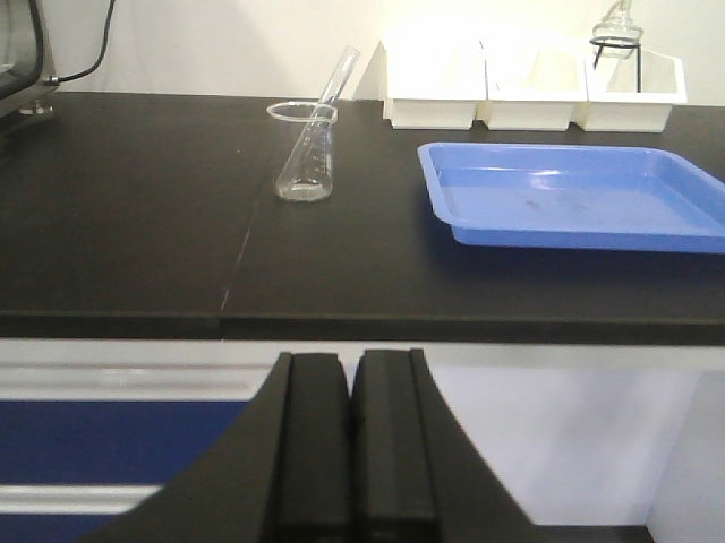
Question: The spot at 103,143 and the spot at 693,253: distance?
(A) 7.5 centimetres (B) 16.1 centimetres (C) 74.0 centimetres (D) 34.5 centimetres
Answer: C

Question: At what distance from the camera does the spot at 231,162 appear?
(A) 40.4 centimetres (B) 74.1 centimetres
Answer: B

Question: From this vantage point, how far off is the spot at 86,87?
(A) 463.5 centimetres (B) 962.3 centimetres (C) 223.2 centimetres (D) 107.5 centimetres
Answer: D

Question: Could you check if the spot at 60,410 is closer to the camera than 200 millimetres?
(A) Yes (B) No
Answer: B

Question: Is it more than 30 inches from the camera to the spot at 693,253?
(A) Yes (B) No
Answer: B

